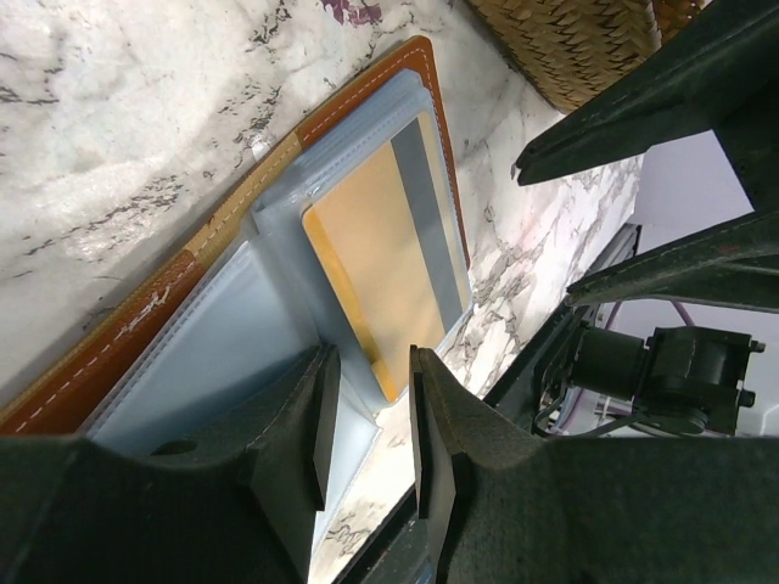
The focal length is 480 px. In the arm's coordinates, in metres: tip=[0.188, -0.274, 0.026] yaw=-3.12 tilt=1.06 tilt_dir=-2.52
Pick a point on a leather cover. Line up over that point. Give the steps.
Leather cover: pixel (57, 402)
Spot straight below the gripper: (369, 357)
Error right in the picture ≈ -0.081 m
Error up in the picture ≈ 0.024 m (as if seen from straight overhead; perspective puts the point's pixel below the landing spot)
Picture right, in the arm's axes = (cos(yaw), sin(yaw)) = (cos(-3.12), sin(-3.12)) = (-1.000, -0.022)
Picture up, in the arm's axes = (-sin(yaw), cos(yaw)) = (0.022, -1.000)
Move = error right × picture right + error up × picture up = -0.081 × (-1.000, -0.022) + 0.024 × (0.022, -1.000) = (0.082, -0.022) m
Goal = tip + move = (0.188, -0.274) + (0.082, -0.022) = (0.270, -0.296) m
Distance to move = √(0.082² + (-0.022)²) = 0.085 m
Lined up already (within 0.02 m)? 0.085 ≥ 0.02, so no
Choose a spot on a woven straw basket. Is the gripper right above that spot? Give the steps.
Woven straw basket: pixel (575, 48)
Spot straight below the gripper: (369, 357)
Error right in the picture ≈ 0.107 m
Error up in the picture ≈ 0.097 m
Picture right, in the arm's axes = (cos(yaw), sin(yaw)) = (cos(-3.12), sin(-3.12)) = (-1.000, -0.022)
Picture up, in the arm's axes = (-sin(yaw), cos(yaw)) = (0.022, -1.000)
Move = error right × picture right + error up × picture up = 0.107 × (-1.000, -0.022) + 0.097 × (0.022, -1.000) = (-0.105, -0.099) m
Goal = tip + move = (0.188, -0.274) + (-0.105, -0.099) = (0.083, -0.373) m
Distance to move = √((-0.105)² + (-0.099)²) = 0.144 m
Lined up (within 0.02 m)? 0.144 ≥ 0.02, so no
